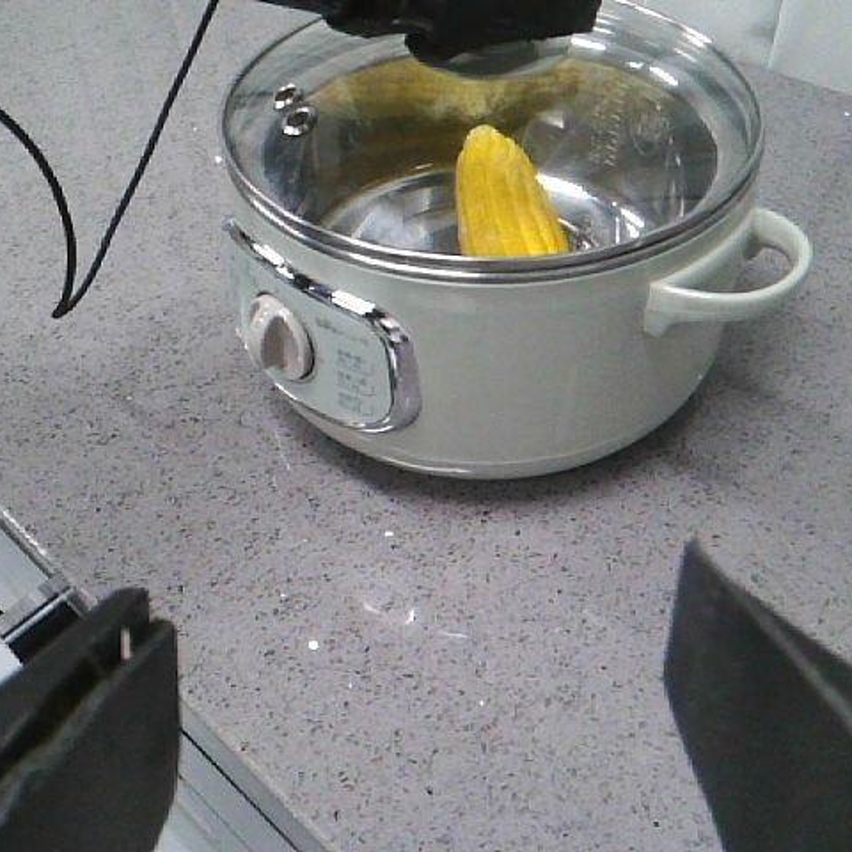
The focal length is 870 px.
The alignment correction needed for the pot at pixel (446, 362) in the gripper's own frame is 1.4cm to the right and 3.4cm down.
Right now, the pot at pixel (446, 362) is 23.2cm from the gripper tips.
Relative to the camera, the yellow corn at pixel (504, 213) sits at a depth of 41.4cm.
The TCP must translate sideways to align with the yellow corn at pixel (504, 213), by 4.5cm to the right.
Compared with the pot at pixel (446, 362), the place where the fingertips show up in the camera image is lower.
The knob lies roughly 26.6cm from the fingertips.
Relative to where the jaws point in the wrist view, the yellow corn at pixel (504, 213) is 1.1cm up.
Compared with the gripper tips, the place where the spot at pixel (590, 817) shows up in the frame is lower.
